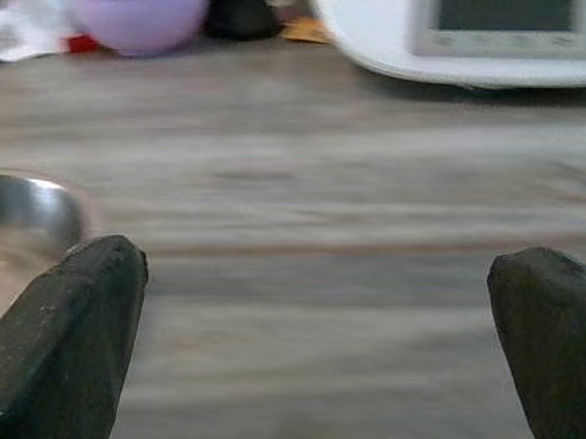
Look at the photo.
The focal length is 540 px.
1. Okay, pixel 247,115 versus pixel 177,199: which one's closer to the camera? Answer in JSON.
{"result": "pixel 177,199"}
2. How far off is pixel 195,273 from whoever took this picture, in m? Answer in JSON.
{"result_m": 0.215}
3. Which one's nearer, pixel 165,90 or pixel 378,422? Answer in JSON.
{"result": "pixel 378,422"}
